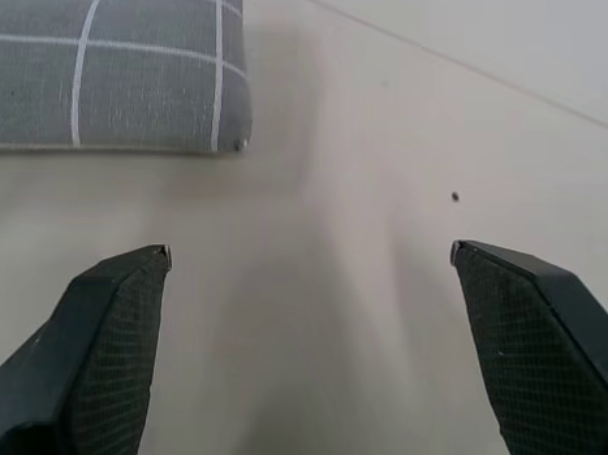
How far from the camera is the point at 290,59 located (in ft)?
0.655

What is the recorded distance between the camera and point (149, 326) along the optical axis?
87 millimetres

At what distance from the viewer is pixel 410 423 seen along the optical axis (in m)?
0.113

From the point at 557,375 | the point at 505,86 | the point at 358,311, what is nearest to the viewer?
the point at 557,375

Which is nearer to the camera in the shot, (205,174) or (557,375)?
(557,375)

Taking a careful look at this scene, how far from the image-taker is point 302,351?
123mm

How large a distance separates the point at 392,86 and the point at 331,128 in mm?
36

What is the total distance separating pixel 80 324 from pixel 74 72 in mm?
102

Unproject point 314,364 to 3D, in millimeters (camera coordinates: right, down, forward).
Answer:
(2, 33, 121)

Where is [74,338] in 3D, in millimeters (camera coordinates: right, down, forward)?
(-29, 14, 63)

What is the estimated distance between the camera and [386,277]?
0.451 ft

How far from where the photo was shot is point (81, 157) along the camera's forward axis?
6.37 inches

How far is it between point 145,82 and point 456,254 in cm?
9.7

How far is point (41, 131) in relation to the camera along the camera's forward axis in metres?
0.144

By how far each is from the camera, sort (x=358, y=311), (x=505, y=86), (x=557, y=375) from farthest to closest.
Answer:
(x=505, y=86)
(x=358, y=311)
(x=557, y=375)

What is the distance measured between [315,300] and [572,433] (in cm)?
7.5

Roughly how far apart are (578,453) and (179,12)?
15.1 centimetres

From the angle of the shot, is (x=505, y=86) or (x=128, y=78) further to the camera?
(x=505, y=86)

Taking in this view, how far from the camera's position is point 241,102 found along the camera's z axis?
152mm

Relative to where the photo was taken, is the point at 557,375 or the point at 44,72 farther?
the point at 44,72

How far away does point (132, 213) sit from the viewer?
14.9cm

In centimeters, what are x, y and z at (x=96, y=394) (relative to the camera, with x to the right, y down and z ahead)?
(-2.6, 2.1, 6.3)

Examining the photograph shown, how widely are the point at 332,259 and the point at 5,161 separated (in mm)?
108
